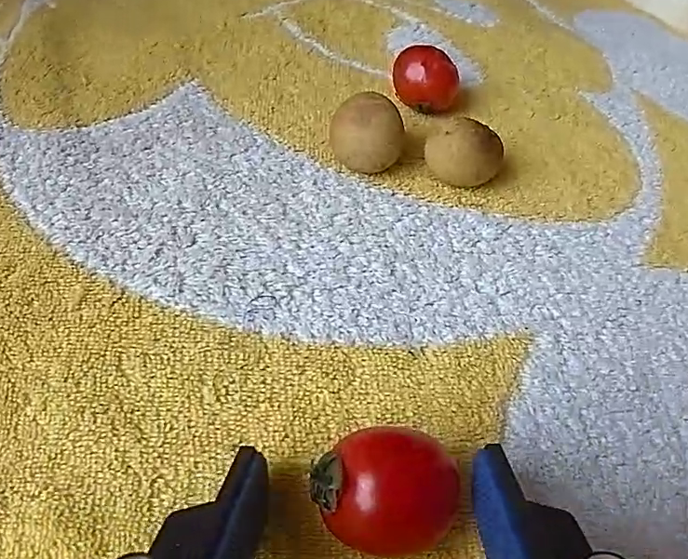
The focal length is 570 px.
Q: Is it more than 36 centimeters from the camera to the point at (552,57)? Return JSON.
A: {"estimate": false}
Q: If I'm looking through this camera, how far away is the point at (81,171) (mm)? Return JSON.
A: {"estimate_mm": 186}
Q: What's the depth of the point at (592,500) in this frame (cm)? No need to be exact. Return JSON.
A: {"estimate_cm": 13}
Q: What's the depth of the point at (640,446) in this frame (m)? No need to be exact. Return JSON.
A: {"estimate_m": 0.14}
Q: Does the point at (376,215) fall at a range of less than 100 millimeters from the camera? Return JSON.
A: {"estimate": false}
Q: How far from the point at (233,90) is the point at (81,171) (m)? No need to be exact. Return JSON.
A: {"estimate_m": 0.08}
